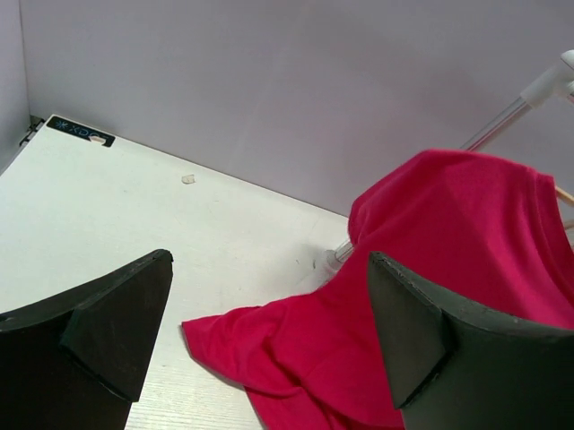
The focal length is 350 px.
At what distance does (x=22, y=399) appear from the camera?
0.222 ft

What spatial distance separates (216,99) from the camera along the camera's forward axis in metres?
0.620

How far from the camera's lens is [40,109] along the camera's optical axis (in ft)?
2.093

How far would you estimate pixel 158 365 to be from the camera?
463mm

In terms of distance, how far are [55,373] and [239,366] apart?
17.45 inches

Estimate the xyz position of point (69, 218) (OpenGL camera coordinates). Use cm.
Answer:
(-32.3, 0.1, -53.5)

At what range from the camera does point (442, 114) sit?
633 millimetres

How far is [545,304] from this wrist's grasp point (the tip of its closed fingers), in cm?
33.0

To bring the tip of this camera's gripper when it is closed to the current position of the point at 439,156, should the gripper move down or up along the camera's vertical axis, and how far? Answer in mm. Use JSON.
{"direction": "up", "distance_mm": 89}

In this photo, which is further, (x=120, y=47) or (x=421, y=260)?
(x=120, y=47)

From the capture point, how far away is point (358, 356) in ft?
1.701

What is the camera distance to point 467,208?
1.233ft

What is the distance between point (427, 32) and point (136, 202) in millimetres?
542

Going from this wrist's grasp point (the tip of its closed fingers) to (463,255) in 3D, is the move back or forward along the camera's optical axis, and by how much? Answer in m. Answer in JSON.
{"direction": "forward", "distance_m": 0.226}

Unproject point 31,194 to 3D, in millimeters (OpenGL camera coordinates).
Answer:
(-379, 36, -531)

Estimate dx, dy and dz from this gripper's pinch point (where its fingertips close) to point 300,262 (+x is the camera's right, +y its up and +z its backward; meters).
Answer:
(0.045, -0.070, -0.536)

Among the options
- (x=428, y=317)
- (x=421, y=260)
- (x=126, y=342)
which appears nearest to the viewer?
(x=428, y=317)

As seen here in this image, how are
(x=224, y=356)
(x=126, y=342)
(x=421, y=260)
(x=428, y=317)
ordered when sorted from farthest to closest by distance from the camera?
1. (x=224, y=356)
2. (x=421, y=260)
3. (x=126, y=342)
4. (x=428, y=317)

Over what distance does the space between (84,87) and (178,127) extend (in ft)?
0.548

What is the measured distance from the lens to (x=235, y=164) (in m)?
0.728

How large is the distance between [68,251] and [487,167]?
1.815 ft

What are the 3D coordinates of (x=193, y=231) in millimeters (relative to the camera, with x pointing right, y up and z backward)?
(-153, -23, -620)

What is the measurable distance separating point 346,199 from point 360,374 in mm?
396

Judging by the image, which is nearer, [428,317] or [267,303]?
[428,317]

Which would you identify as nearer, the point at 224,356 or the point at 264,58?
the point at 224,356

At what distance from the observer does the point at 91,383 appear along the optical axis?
0.089m

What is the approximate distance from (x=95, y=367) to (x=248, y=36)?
552mm
